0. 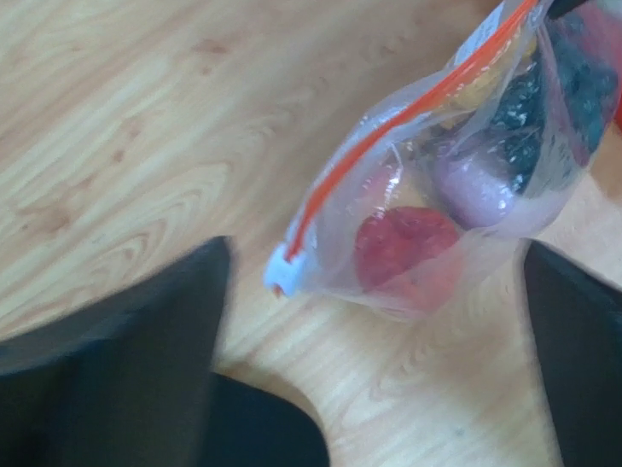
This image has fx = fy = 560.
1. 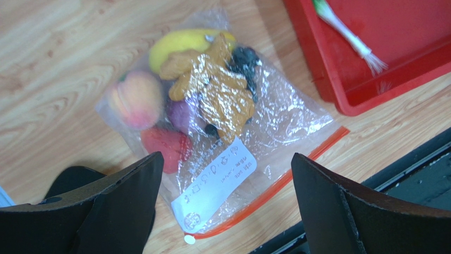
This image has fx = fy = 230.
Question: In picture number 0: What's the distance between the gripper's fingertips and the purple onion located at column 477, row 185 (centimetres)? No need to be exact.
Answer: 9 centimetres.

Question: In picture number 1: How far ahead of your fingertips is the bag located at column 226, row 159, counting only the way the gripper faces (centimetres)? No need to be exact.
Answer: 8 centimetres.

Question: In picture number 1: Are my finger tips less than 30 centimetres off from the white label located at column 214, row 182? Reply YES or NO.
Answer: YES.

